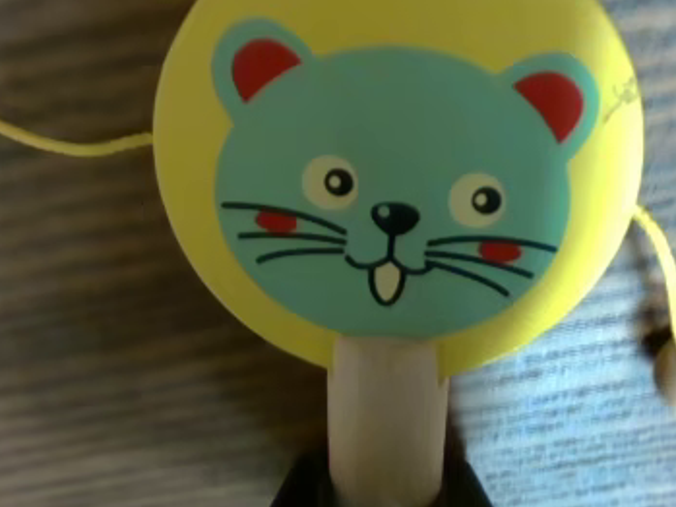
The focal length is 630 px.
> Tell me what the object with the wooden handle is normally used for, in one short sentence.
It is a toy rattle drum that is twirled by its handle to make a rattling or drumming sound.
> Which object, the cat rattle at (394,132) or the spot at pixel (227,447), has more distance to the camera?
the spot at pixel (227,447)
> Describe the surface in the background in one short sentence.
The background is a blurry brown, wood-like streaked surface on the left, with a bluish-grey textured area on the right.
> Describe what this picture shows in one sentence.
A close-up shows a round yellow toy rattle drum with a teal cat-like face, a pale wooden handle and yellow cords at its sides, above a blurry brown and bluish-grey background.
